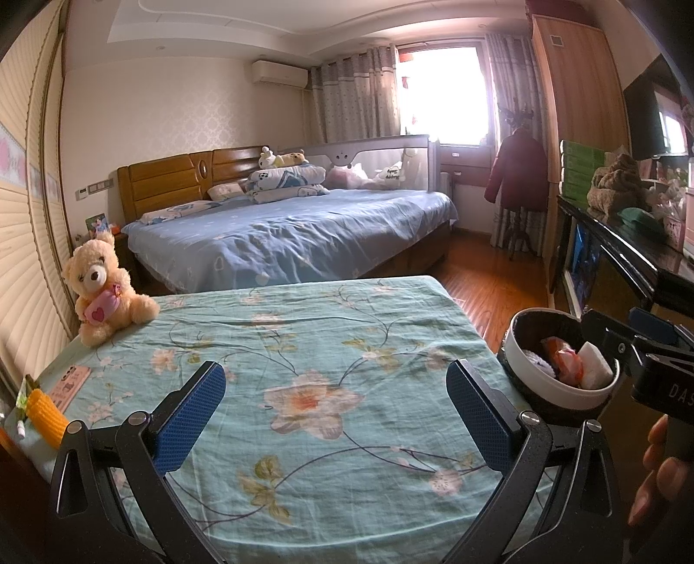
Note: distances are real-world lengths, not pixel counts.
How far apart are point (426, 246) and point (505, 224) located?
4.075 feet

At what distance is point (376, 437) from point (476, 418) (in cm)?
18.7

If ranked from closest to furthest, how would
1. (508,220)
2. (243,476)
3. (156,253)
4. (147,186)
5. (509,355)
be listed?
(243,476) → (509,355) → (156,253) → (147,186) → (508,220)

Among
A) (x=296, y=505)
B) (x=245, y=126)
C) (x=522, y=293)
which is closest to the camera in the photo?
(x=296, y=505)

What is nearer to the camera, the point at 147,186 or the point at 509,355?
the point at 509,355

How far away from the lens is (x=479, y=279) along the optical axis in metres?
1.63

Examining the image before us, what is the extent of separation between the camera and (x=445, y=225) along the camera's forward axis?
5.732 feet

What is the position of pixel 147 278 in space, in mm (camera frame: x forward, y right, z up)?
(1798, -1517, 55)

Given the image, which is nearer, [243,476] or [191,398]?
[191,398]

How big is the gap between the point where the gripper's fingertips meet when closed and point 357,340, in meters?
0.26

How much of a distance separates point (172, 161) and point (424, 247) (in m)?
2.33

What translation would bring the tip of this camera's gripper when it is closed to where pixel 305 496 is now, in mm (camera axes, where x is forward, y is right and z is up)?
(44, -25, -146)

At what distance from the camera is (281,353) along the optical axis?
36.7cm

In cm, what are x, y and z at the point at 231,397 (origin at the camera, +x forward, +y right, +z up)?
(28.7, -12.4, -13.6)

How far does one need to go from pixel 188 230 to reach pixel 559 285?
5.877 feet

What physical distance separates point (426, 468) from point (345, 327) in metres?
0.25

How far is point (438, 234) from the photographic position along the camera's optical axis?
1.66 meters

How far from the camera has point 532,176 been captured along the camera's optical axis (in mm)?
1551

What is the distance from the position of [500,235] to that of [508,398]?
243.7 centimetres

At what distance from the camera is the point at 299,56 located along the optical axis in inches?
94.25

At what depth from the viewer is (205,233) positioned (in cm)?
89.9

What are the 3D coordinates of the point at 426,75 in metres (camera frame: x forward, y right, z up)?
(2.162, 1.016, 2.315)

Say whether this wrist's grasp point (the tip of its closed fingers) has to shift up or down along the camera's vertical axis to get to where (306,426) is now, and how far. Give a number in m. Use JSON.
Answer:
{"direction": "down", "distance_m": 0.112}

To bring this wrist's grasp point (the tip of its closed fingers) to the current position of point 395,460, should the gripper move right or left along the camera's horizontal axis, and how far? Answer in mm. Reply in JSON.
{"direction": "right", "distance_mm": 57}

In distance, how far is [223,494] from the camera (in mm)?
170

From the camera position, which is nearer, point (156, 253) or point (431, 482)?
point (431, 482)

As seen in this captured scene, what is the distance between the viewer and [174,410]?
7.0cm
